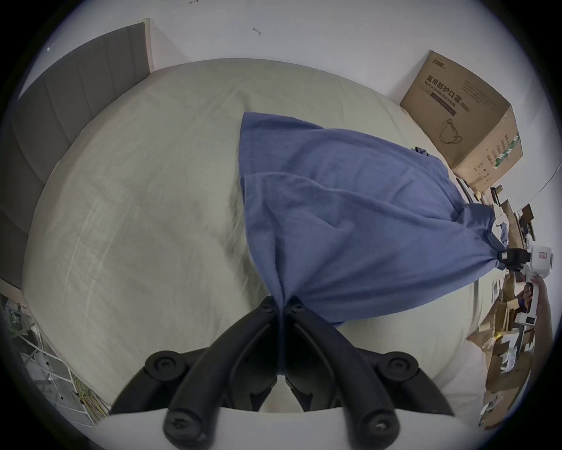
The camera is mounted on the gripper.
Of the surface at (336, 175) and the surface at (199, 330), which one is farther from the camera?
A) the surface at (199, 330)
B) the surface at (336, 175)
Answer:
B
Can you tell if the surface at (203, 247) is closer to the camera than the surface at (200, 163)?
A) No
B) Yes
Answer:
B
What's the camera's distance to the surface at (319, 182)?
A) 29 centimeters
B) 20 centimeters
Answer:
B
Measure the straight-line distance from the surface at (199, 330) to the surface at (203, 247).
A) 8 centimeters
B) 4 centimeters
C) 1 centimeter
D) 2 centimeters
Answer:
A
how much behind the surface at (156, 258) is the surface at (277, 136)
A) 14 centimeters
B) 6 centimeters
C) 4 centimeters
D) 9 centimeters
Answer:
D
